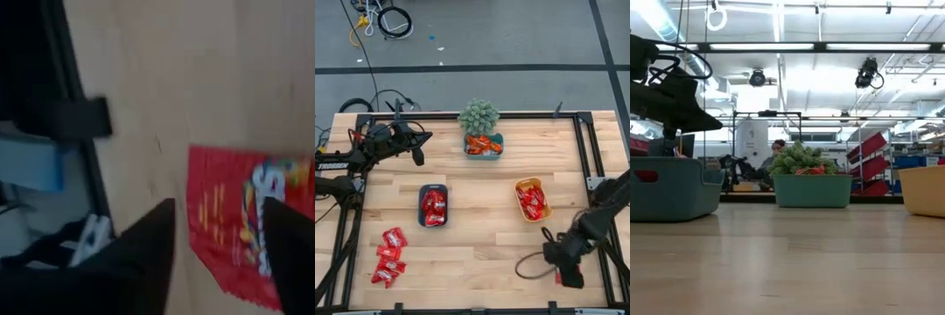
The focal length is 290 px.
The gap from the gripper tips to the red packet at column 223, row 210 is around 3.2 cm.
